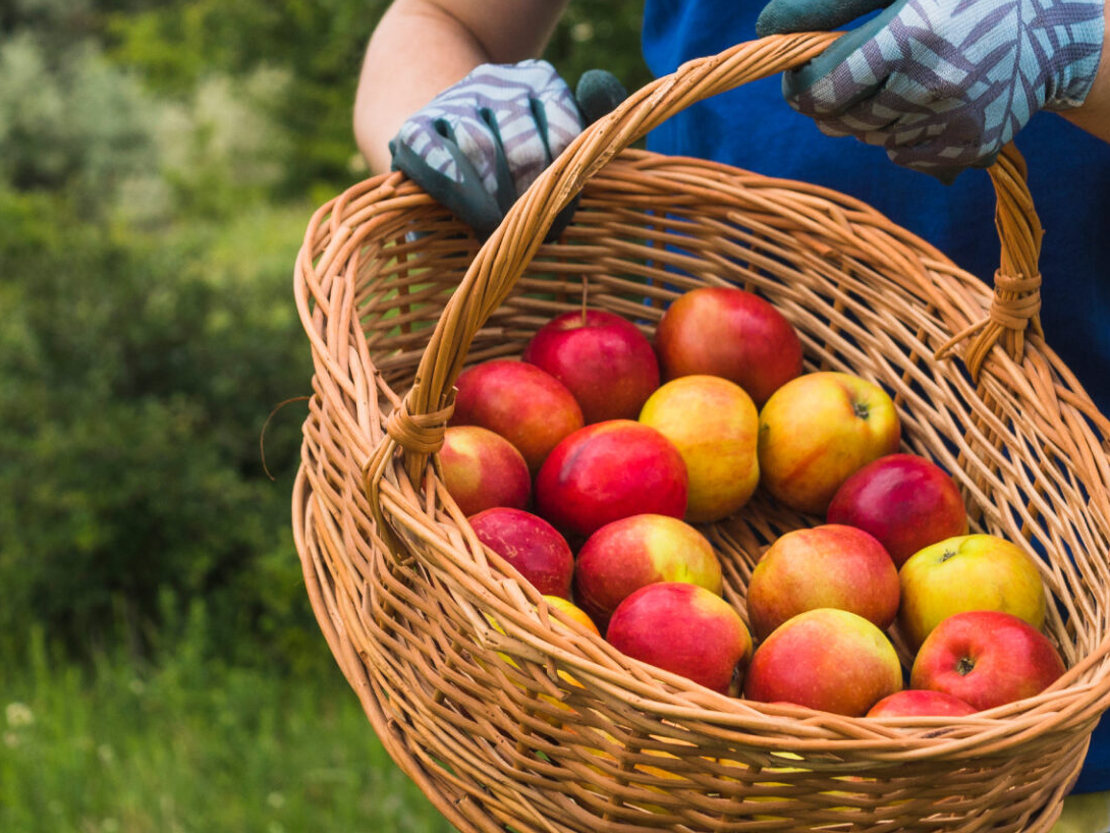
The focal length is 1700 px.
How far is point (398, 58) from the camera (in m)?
1.10
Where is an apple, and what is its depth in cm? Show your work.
Position in the image: (967, 584)
Endpoints: (902, 593), (1040, 573)
Span in the image = √((1040 - 902)² + (593 - 573)²) = 139 px
True span ≈ 7.2 cm
Depth = focal length · true span / span in the image = 1700 · 7.2 / 139 = 88.1 cm
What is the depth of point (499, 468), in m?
0.93
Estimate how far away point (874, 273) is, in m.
0.99
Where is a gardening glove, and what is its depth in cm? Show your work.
Position in the image: (944, 47)
Endpoints: (785, 75), (1101, 29)
Span in the image = √((1101 - 785)² + (75 - 29)²) = 319 px
True span ≈ 14.6 cm
Depth = focal length · true span / span in the image = 1700 · 14.6 / 319 = 77.8 cm
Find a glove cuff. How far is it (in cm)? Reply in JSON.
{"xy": [1066, 20], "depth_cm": 77.9}
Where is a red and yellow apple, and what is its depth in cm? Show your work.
Position in the image: (987, 660)
Endpoints: (913, 658), (1063, 661)
Span in the image = √((1063 - 913)² + (661 - 658)²) = 150 px
True span ≈ 7.3 cm
Depth = focal length · true span / span in the image = 1700 · 7.3 / 150 = 82.7 cm
